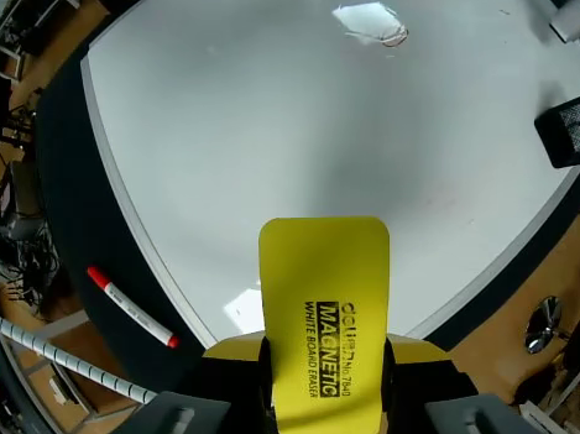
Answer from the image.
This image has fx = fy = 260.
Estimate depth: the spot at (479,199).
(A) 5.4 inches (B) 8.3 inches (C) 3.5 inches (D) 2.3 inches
B
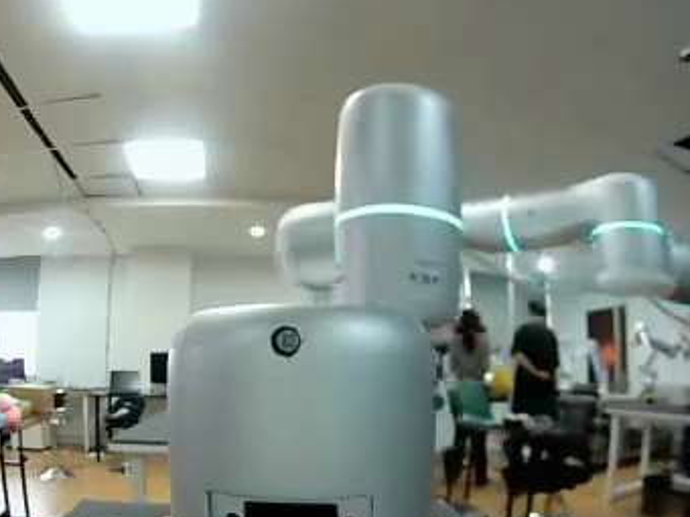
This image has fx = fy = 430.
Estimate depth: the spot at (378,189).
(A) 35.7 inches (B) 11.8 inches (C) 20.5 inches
B
